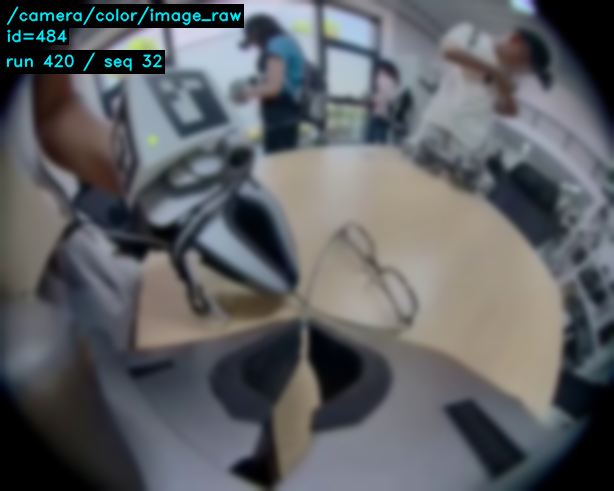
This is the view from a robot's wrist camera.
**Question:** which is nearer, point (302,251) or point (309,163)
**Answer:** point (302,251)

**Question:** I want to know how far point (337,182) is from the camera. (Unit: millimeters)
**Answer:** 327

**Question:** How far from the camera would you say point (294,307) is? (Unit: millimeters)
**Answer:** 154

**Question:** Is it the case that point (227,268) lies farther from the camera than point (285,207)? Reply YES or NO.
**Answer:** NO.

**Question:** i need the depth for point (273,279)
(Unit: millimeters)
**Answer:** 114

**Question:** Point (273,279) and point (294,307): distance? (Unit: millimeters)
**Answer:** 59

